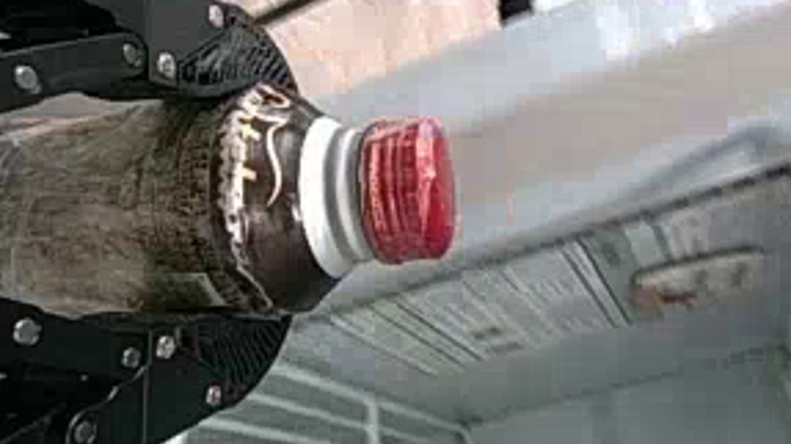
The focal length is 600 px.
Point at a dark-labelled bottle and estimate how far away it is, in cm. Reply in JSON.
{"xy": [166, 208], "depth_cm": 13.1}
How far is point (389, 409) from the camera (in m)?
0.43
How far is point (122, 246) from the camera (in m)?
0.14
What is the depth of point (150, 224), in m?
0.13
